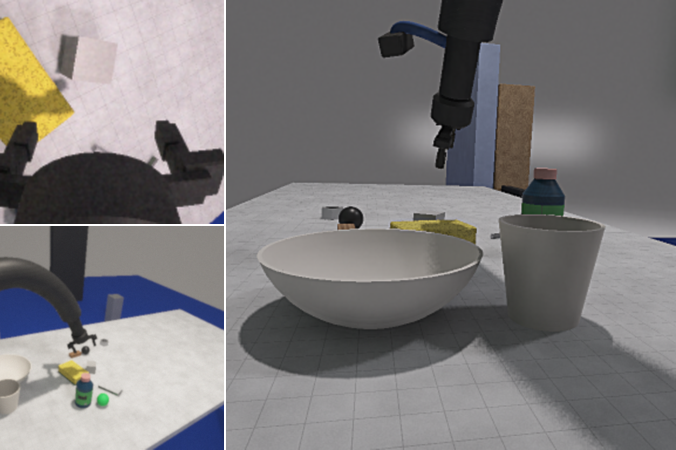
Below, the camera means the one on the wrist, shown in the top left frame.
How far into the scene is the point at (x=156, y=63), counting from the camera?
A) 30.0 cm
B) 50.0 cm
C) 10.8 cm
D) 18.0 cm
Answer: A
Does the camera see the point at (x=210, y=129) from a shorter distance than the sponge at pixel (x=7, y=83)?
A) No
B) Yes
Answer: A
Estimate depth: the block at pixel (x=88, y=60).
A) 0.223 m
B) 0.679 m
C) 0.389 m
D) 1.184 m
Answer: A
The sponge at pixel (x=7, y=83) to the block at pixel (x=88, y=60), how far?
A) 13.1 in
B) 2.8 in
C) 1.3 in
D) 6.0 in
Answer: B
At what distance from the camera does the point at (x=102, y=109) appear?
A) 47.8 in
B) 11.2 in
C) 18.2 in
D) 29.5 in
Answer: B
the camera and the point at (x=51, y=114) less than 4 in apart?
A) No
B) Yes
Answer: A
